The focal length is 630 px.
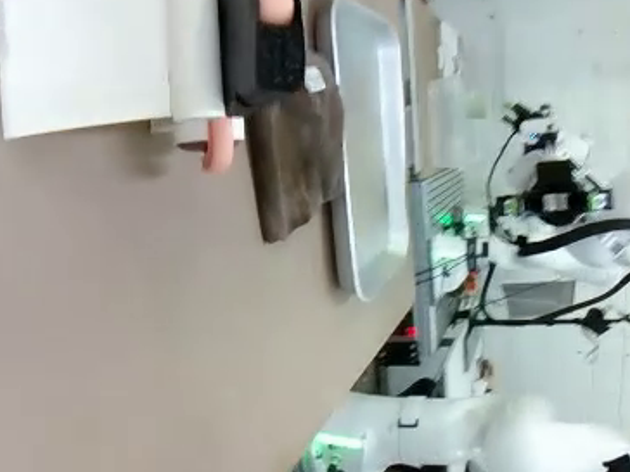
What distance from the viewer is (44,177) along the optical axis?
30.8cm

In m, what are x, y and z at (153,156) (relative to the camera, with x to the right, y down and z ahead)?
(-0.105, -0.052, 0.399)

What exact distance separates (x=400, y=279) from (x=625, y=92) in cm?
293.4

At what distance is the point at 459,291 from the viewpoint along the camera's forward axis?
2.32 meters

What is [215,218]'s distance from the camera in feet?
1.55

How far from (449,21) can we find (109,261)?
11.874ft

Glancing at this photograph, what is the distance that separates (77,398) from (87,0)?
20.8cm

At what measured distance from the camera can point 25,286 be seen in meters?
0.29

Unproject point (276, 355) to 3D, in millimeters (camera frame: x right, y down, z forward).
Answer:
(-36, 108, 568)

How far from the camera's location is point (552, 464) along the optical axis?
0.83m

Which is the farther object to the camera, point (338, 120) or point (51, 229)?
point (338, 120)

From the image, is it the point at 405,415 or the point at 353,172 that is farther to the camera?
the point at 405,415

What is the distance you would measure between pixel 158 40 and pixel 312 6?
1.328 ft

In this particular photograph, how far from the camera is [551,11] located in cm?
335.9

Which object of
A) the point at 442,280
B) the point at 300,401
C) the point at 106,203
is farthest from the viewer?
the point at 442,280

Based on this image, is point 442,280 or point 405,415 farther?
point 442,280

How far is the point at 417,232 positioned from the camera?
1.99m

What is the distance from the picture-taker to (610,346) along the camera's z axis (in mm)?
3490

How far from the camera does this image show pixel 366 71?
84.5cm

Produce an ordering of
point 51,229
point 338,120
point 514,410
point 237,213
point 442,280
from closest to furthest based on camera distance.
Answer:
point 51,229
point 237,213
point 338,120
point 514,410
point 442,280

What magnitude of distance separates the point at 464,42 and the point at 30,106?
11.925 feet

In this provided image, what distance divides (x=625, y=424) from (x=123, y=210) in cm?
396.9

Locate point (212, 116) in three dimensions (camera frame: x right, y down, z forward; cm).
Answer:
(-5.1, -5.9, 30.3)
